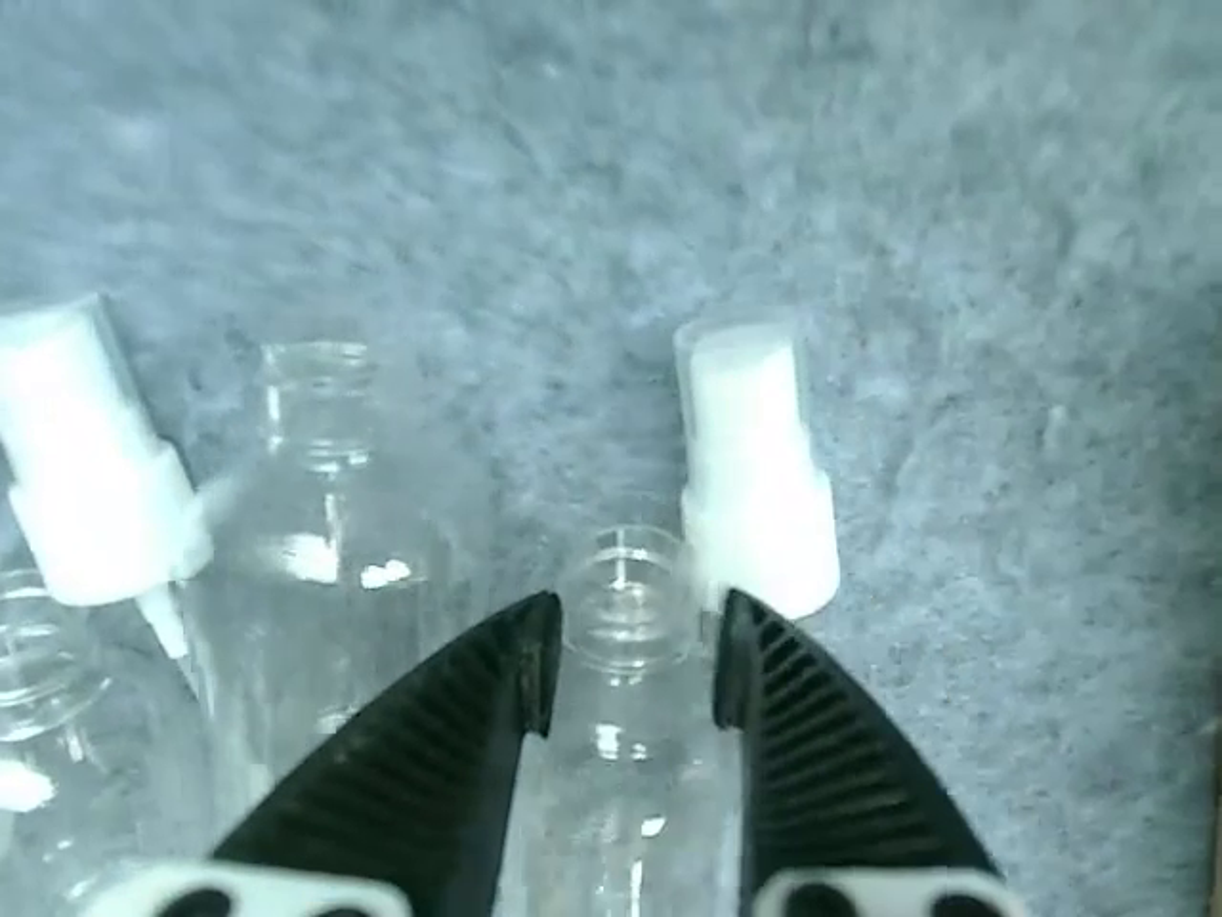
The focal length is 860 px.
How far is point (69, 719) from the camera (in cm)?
13.3
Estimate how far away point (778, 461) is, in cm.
12.4
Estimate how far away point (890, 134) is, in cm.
11.4
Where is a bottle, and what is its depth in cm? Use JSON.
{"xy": [337, 572], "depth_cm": 14.4}
